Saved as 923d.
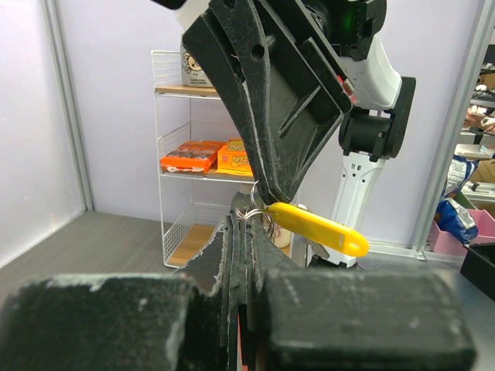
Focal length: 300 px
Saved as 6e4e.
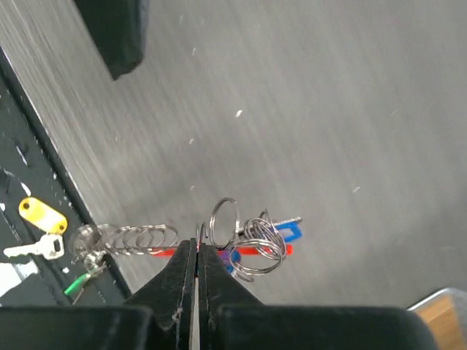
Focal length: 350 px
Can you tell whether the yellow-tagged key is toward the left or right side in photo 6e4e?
left
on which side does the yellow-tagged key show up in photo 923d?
right
